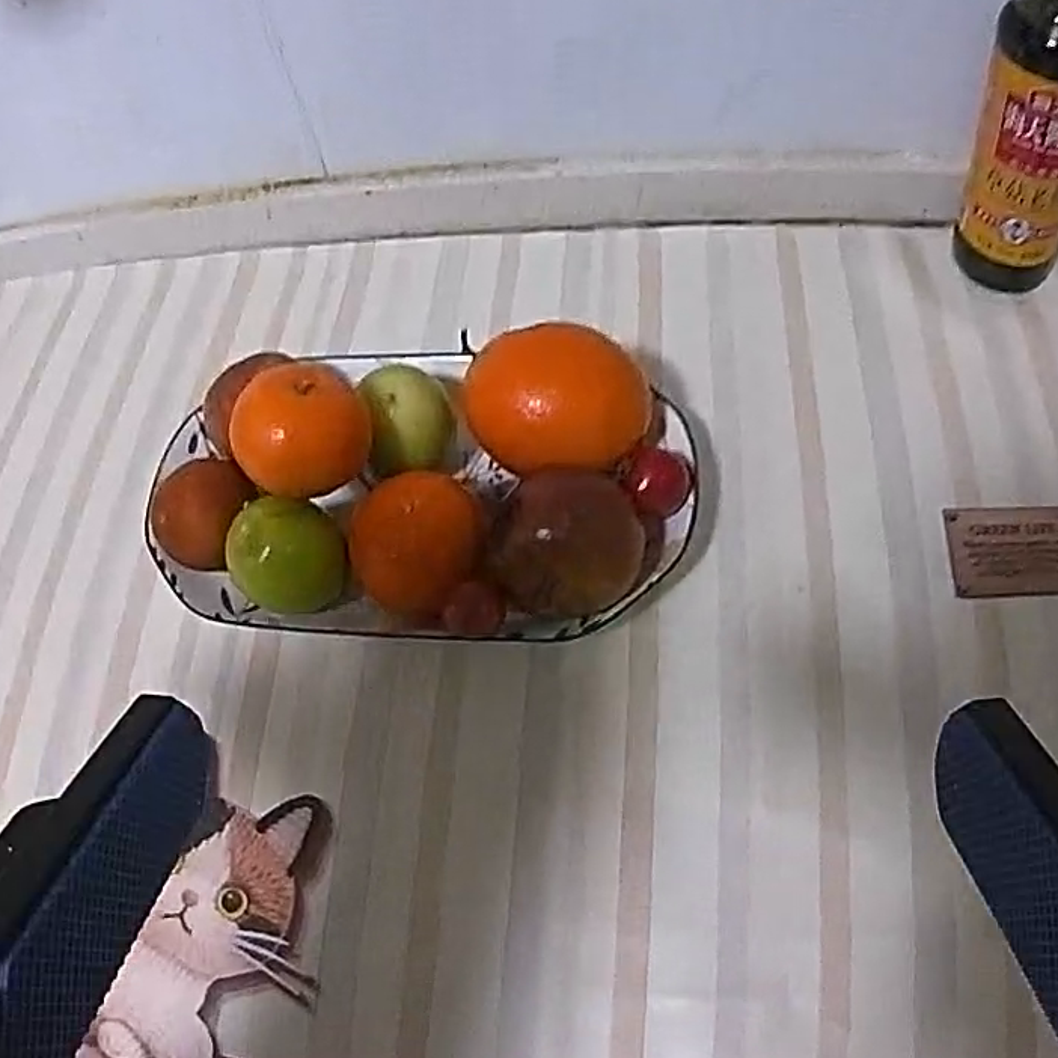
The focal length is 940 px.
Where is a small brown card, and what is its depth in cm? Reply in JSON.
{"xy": [1006, 553], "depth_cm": 41.3}
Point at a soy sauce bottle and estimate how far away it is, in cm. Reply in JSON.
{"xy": [1055, 44], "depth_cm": 37.6}
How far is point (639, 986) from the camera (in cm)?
32.5
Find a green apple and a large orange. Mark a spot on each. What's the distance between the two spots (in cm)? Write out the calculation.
Green apple: at (285, 553), depth ~ 38.3 cm
Large orange: at (553, 397), depth ~ 40.0 cm
Offset in the image plane ~ 13.2 cm
Depth offset = 40.0 - 38.3 = 1.7 cm
Straight-line distance = sqrt(offset in the image plane**2 + depth offset**2) = sqrt(13.2**2 + 1.7**2) = 13.3 cm
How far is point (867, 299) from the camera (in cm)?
51.2
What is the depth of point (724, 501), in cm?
44.8
